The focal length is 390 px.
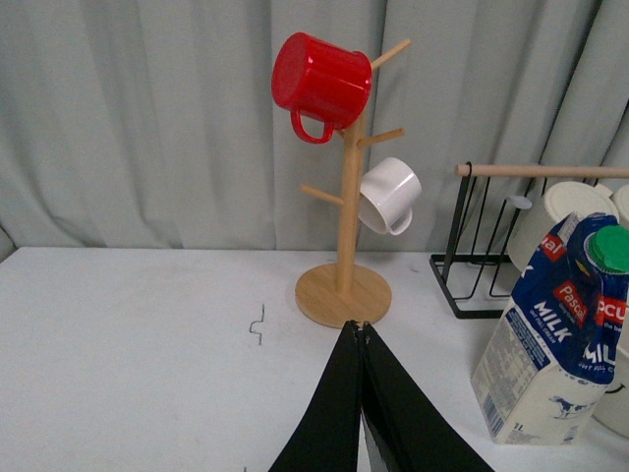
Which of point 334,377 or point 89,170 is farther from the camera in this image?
point 89,170

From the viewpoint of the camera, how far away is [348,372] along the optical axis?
7.8 cm

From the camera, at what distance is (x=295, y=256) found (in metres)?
0.606

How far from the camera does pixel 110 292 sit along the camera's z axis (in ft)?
1.713

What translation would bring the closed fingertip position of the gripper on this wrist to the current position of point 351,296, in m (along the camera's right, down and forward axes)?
(0.038, 0.049, 0.403)

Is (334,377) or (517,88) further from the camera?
(517,88)

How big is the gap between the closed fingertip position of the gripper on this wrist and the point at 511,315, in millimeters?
300

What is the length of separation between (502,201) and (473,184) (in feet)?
0.259

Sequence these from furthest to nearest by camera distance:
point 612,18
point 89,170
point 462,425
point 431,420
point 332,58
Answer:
point 89,170, point 612,18, point 462,425, point 332,58, point 431,420

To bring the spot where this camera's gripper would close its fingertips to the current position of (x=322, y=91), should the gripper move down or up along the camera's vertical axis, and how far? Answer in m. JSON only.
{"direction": "up", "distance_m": 0.152}

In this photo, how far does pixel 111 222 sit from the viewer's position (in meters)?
0.575

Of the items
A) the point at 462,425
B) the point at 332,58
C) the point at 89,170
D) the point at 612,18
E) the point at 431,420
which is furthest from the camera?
the point at 89,170

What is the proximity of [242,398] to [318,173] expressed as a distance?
0.290 meters

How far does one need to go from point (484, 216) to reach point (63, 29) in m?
0.558

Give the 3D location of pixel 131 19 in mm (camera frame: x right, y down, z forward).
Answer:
(-201, -244, 426)

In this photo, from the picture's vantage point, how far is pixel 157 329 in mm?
465

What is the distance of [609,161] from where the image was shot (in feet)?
1.666

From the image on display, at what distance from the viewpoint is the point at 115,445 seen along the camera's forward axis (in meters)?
0.342

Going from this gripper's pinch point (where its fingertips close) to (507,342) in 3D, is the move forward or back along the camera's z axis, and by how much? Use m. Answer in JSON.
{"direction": "forward", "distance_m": 0.243}

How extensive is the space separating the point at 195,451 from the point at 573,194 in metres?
0.454

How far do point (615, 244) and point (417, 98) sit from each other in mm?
278

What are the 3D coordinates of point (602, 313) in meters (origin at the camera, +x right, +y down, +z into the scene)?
(0.190, 0.047, 0.256)

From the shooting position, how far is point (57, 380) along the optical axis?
0.401m

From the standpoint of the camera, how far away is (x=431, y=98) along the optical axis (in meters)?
0.463

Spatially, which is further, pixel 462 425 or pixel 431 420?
pixel 462 425

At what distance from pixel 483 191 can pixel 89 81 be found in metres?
0.500

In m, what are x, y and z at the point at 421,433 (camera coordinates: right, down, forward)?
(0.017, 0.031, 0.064)
